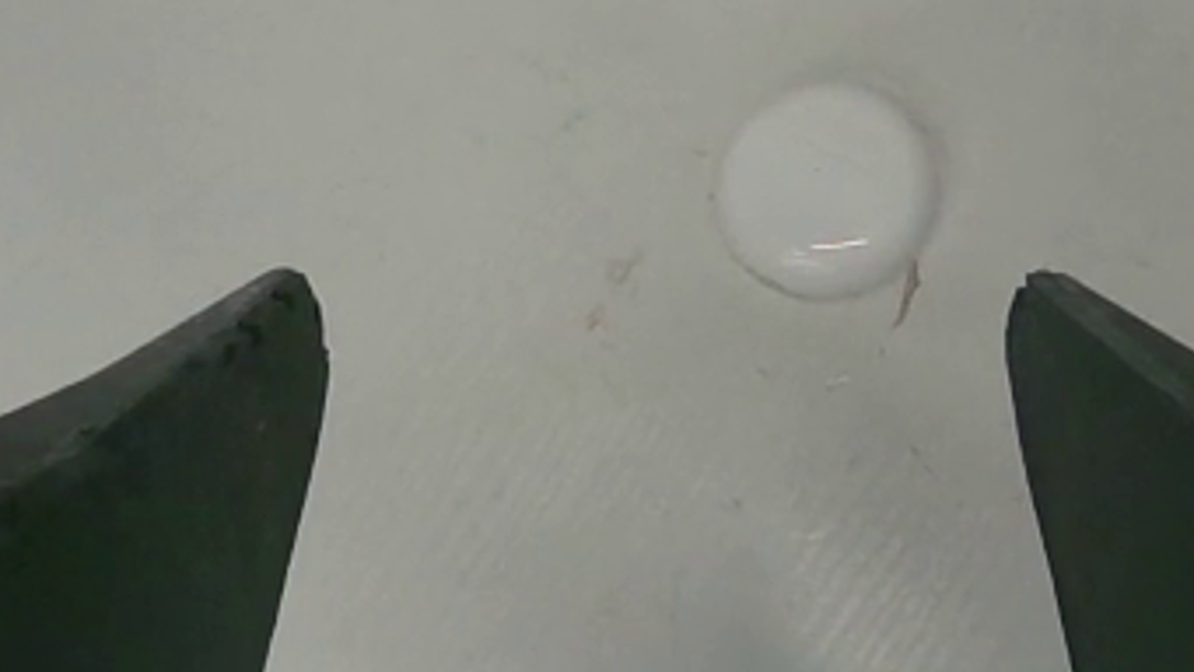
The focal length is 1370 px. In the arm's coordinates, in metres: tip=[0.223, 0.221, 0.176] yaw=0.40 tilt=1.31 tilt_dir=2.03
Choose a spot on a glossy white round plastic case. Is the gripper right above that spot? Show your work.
Glossy white round plastic case: at (828, 201)
Where the gripper would land: (843, 519)
Offset right in the image ≈ 0.001 m
Offset up in the image ≈ 0.069 m
Image right, in the arm's axes = (cos(yaw), sin(yaw)) = (cos(0.40), sin(0.40)) = (0.921, 0.389)
Image up, in the arm's axes = (-sin(yaw), cos(yaw)) = (-0.389, 0.921)
Move = offset right · image right + offset up · image up = 0.001 · (0.921, 0.389) + 0.069 · (-0.389, 0.921) = (-0.026, 0.064) m
New position = tip + move = (0.223, 0.221) + (-0.026, 0.064) = (0.197, 0.285) m
Length of the move = √((-0.026)² + 0.064²) = 0.069 m
Lined up (within 0.02 m)? 0.069 ≥ 0.02, so no
